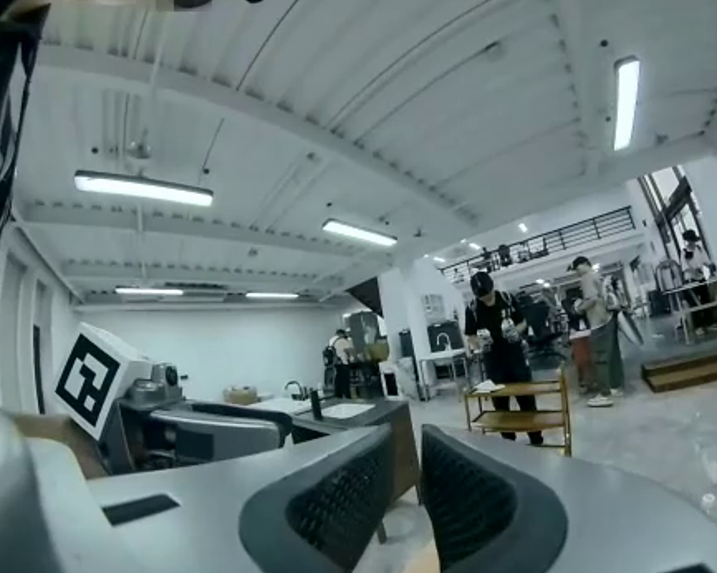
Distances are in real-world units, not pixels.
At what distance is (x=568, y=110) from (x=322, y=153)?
2286 mm

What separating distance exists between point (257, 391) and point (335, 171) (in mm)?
4647

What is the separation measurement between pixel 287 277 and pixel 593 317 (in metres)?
5.322

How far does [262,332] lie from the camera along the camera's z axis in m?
5.437

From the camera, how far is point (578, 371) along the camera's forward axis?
2320mm

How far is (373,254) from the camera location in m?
4.722

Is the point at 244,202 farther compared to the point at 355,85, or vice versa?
the point at 244,202

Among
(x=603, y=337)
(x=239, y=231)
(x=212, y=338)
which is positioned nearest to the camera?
(x=603, y=337)

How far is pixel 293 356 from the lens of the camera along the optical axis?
5502 millimetres

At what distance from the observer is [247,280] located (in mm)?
4942

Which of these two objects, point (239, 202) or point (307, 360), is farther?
point (307, 360)

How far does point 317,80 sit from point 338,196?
148.7 cm

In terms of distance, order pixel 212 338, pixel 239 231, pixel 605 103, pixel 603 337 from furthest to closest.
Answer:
pixel 212 338
pixel 239 231
pixel 603 337
pixel 605 103

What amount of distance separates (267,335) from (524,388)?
16.935 feet

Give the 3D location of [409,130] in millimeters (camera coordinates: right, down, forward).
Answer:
(402, -1392, 2005)

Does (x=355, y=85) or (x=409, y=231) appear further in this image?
(x=409, y=231)

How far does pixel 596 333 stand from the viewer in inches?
77.06

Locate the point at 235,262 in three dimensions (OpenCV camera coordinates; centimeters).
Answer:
(-220.1, -44.1, 443.9)

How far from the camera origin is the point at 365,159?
2.203 m

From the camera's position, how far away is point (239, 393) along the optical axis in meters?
4.846

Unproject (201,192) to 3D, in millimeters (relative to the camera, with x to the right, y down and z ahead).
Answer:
(-1356, -794, 1995)

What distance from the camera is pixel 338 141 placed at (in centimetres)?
201.5

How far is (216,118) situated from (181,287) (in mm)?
3891
